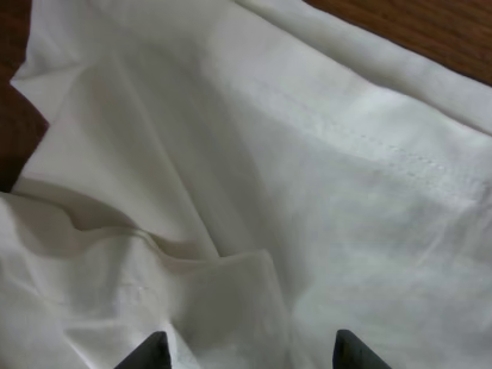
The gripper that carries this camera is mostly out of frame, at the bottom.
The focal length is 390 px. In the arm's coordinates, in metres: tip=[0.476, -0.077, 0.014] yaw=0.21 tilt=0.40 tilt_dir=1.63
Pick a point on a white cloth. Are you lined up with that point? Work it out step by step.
White cloth: pixel (307, 189)
Spot straight below the gripper: (247, 321)
Gap right in the picture: about 0.018 m
Gap up in the picture: about 0.040 m
Picture right, in the arm's axes = (cos(yaw), sin(yaw)) = (cos(0.21), sin(0.21)) = (0.978, 0.208)
Picture up, in the arm's axes = (-sin(yaw), cos(yaw)) = (-0.208, 0.978)
Move = gap right * picture right + gap up * picture up = 0.018 * (0.978, 0.208) + 0.040 * (-0.208, 0.978) = (0.009, 0.043) m
Goal = tip + move = (0.476, -0.077) + (0.009, 0.043) = (0.485, -0.034) m
Length of the move = sqrt(0.009^2 + 0.043^2) = 0.044 m
Lined up (within 0.02 m)? 0.044 >= 0.02, so no
